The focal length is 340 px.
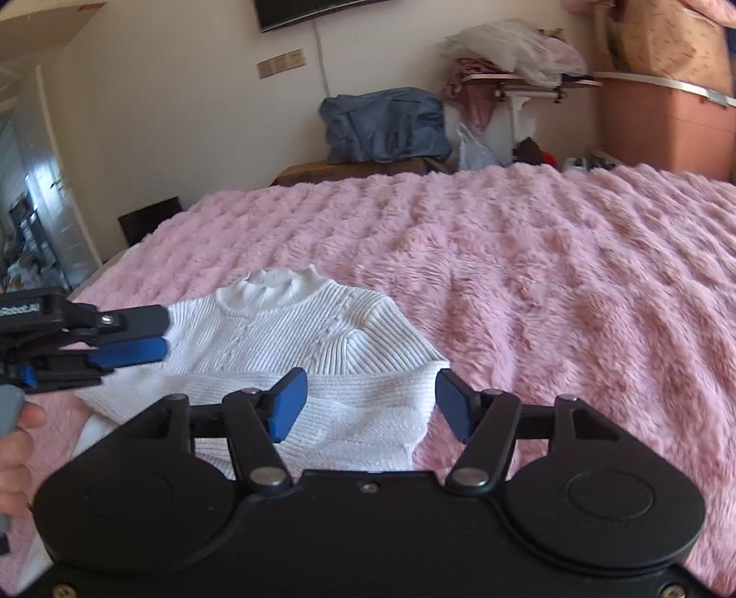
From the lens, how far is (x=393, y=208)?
577 millimetres

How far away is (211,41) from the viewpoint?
1.31 meters

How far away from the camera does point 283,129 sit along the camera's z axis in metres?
1.56

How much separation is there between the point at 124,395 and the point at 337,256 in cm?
32.6

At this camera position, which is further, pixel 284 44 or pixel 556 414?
pixel 284 44

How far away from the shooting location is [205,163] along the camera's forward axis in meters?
1.73

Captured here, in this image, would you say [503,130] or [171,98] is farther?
[171,98]

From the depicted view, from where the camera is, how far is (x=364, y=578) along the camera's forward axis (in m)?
0.04

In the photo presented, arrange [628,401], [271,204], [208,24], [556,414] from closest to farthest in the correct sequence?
[556,414] < [628,401] < [271,204] < [208,24]

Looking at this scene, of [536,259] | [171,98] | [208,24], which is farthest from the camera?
[171,98]

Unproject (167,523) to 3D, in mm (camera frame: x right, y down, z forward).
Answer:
(-32, 37, 39)

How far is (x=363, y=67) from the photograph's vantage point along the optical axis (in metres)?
1.32

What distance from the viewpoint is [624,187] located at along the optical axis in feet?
1.63

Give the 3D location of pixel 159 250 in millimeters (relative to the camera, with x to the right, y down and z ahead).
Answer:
(-433, -94, 611)

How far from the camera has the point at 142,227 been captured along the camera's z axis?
75.92 inches

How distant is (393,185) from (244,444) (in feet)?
2.34

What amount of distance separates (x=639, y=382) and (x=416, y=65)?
1.53m

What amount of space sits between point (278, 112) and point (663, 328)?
1762 mm

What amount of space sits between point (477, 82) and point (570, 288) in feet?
3.88

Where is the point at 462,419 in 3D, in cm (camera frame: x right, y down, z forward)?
(2.9, 3.8, 9.7)

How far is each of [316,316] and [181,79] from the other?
76.97 inches

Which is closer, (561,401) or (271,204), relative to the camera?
(561,401)

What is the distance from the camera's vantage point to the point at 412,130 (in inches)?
48.69
